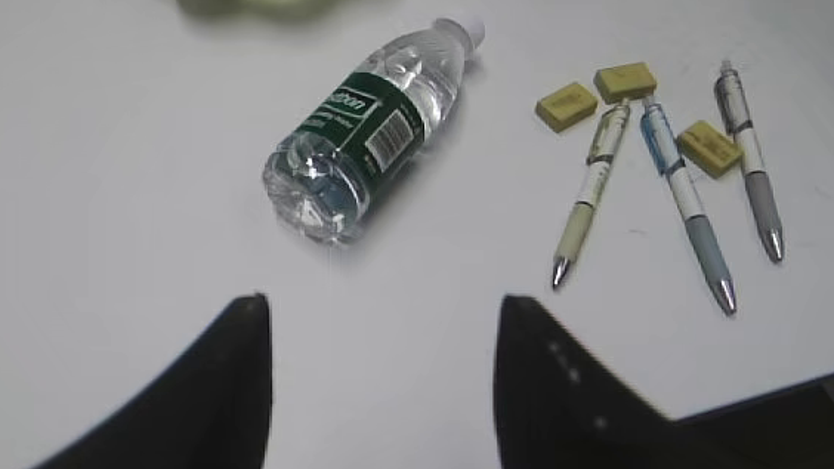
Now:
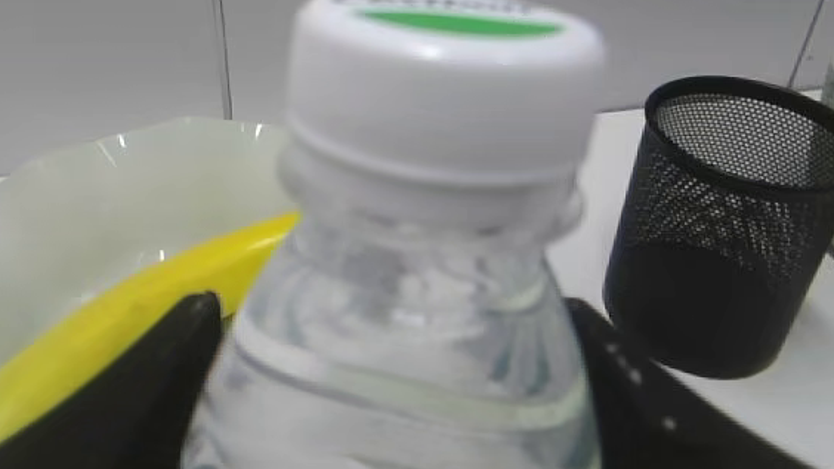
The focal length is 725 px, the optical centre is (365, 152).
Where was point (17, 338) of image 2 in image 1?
out of view
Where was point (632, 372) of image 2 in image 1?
on the gripper
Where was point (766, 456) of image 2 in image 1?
on the gripper
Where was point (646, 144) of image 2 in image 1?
out of view
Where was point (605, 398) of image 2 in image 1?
on the gripper
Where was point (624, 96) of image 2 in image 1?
out of view
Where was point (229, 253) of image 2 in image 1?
out of view
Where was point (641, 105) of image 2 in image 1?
out of view
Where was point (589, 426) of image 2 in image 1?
on the gripper
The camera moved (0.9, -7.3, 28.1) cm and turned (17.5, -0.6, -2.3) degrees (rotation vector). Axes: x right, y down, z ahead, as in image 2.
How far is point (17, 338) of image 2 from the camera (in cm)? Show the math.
Match in image 1: out of view, so can't triangulate
Estimated depth ≈ 30.1 cm
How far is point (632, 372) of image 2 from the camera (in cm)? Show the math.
Match in image 1: it moves with the camera, so can't triangulate
Estimated depth ≈ 9.1 cm
